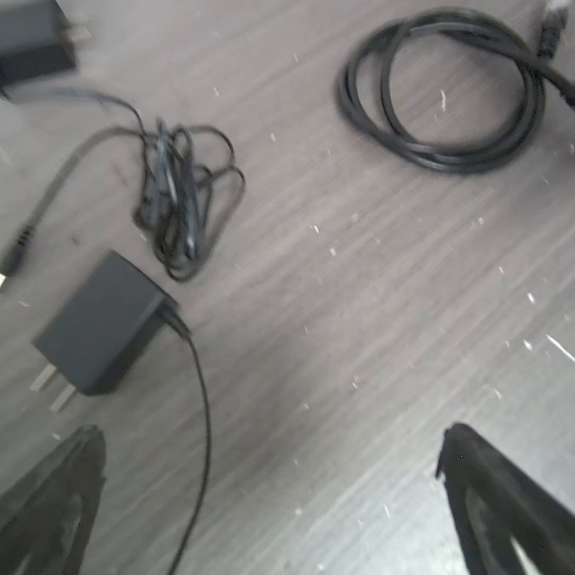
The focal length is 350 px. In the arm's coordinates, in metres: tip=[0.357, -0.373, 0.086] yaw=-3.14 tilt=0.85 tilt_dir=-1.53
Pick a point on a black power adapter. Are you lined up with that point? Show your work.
Black power adapter: pixel (102, 326)
Where the gripper would land if it went straight down: (271, 429)
Error right in the image ~ -0.072 m
Error up in the image ~ 0.039 m
Image right, in the arm's axes = (cos(yaw), sin(yaw)) = (cos(-3.14), sin(-3.14)) = (-1.000, -0.002)
Image up, in the arm's axes = (-sin(yaw), cos(yaw)) = (0.002, -1.000)
Move = error right * image right + error up * image up = -0.072 * (-1.000, -0.002) + 0.039 * (0.002, -1.000) = (0.072, -0.039) m
Target = tip + move = (0.357, -0.373) + (0.072, -0.039) = (0.429, -0.412) m
Length of the move = sqrt(0.072**2 + (-0.039)**2) = 0.082 m
Lined up (within 0.02 m)? 0.082 >= 0.02, so no
